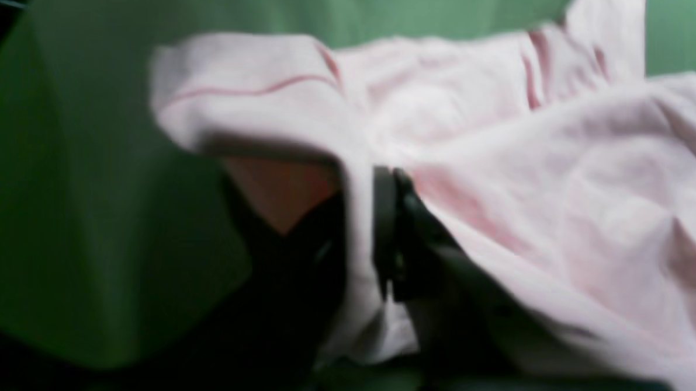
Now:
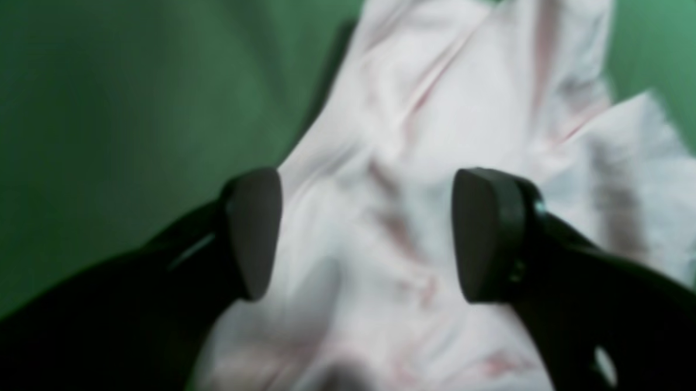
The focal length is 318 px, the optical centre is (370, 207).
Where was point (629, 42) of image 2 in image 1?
[672, 66]
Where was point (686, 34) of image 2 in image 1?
out of view
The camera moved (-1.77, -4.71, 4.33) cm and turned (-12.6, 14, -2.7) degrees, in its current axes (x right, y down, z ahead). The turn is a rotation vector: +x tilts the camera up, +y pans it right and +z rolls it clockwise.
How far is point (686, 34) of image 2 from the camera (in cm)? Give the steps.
In image 1: out of view, so can't triangulate
Estimated depth ≈ 38.1 cm
